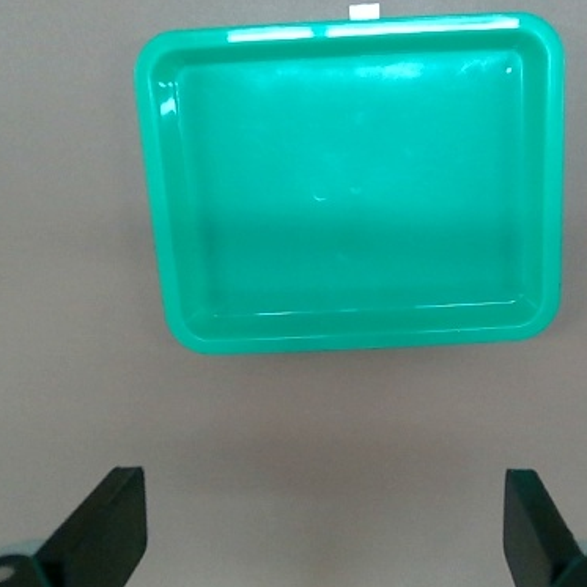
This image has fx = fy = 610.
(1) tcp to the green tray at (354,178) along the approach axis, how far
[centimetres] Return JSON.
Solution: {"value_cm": 35.8}
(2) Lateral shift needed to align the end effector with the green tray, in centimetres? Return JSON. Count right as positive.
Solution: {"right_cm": 0.1}
